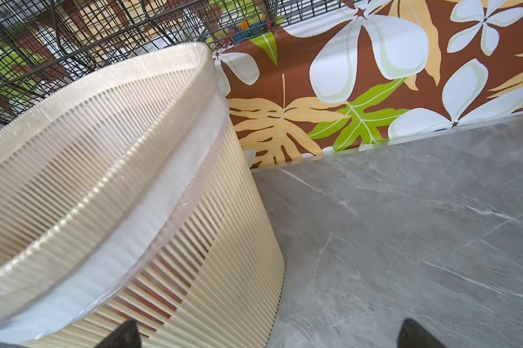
- left or right of the gripper, the bin at (99,198)?
= left
- How far ahead of your fingertips is the bin at (99,198), counting only the way the gripper faces? (Unit: cm) Just the number.
= 4.4
